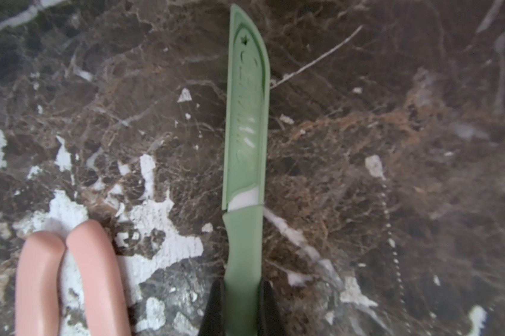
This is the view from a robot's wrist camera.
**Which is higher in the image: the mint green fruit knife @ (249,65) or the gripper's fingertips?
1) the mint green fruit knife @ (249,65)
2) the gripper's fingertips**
1) the mint green fruit knife @ (249,65)

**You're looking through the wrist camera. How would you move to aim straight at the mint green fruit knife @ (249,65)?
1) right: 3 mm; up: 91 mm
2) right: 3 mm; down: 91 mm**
1) right: 3 mm; up: 91 mm

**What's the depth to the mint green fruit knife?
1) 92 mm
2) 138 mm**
1) 92 mm

